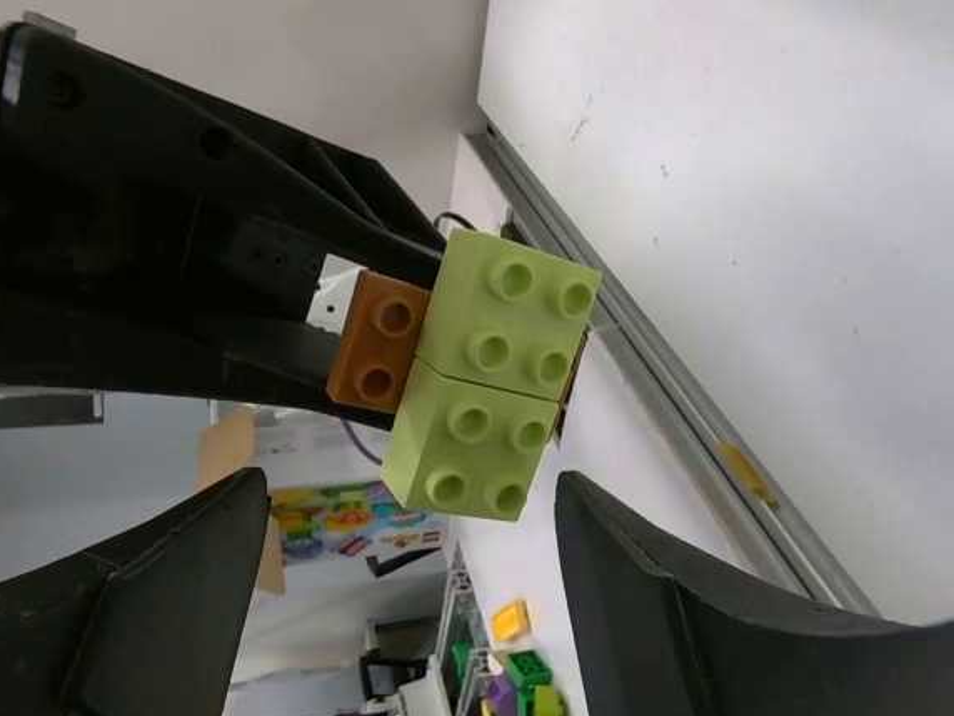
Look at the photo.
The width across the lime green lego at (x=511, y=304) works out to three centimetres.
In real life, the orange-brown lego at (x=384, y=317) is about three centimetres long.
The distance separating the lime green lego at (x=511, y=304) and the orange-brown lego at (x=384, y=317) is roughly three centimetres.
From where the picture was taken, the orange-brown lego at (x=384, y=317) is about fifteen centimetres away.
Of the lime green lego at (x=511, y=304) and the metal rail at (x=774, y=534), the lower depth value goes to the lime green lego.
